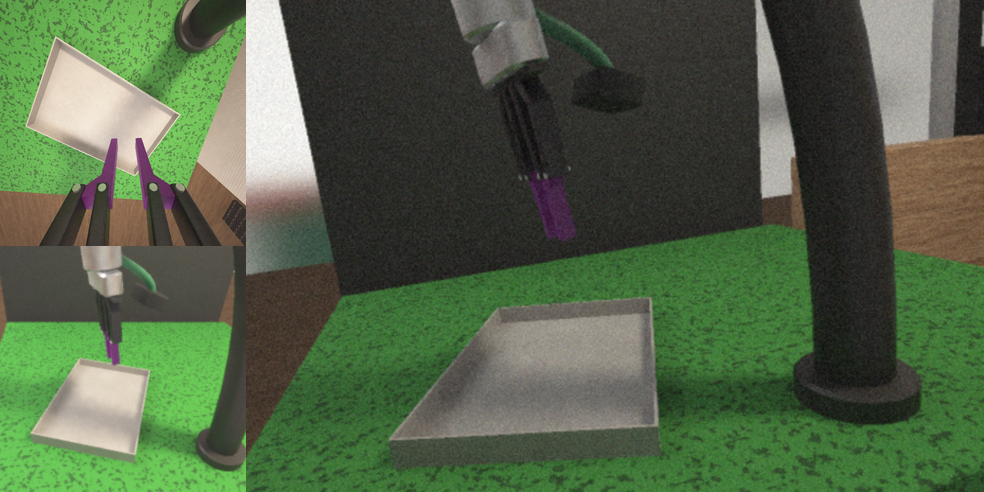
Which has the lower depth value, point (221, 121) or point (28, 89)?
Point (28, 89).

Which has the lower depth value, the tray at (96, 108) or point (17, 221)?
The tray at (96, 108).

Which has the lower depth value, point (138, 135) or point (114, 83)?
Point (114, 83).

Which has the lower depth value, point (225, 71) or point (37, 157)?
Point (225, 71).

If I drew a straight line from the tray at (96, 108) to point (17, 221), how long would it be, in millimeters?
About 1950 millimetres.

